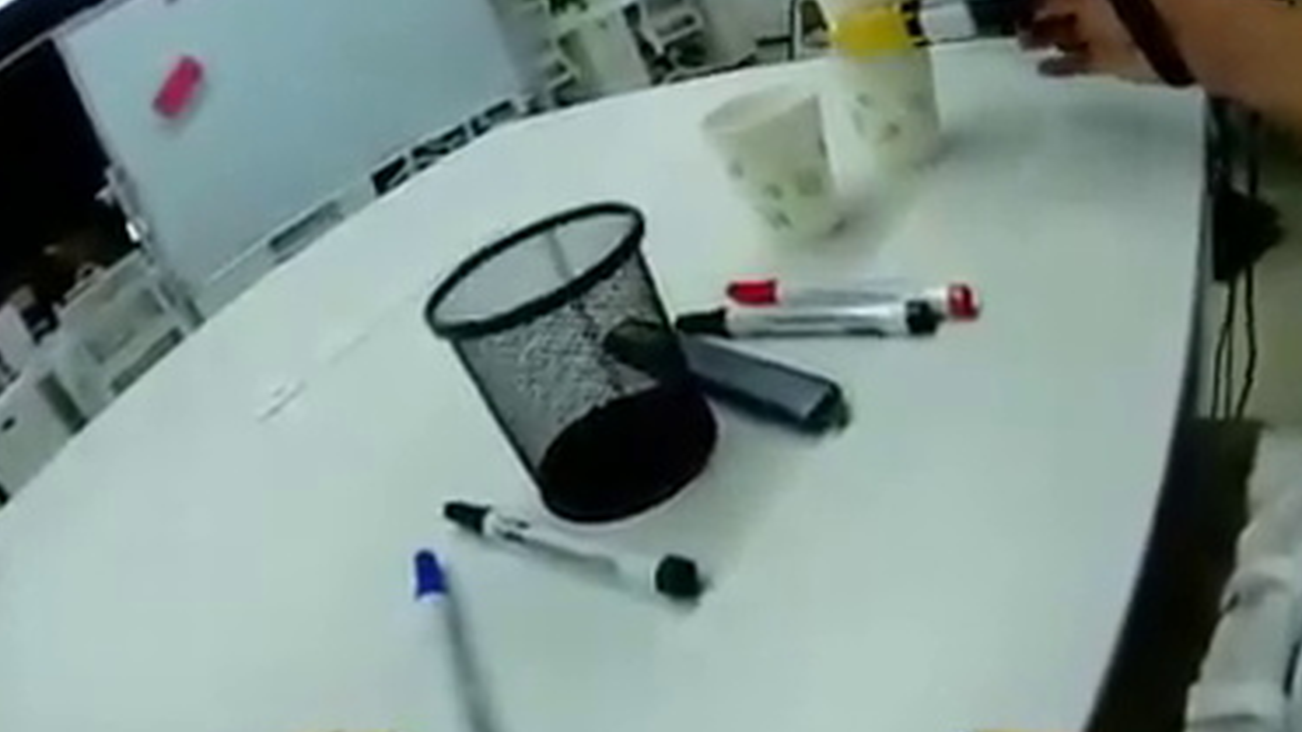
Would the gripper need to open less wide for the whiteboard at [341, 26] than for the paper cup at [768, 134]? no
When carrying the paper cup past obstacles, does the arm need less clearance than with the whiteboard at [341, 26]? yes
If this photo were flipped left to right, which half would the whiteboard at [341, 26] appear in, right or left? right
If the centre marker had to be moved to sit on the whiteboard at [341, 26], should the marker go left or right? left
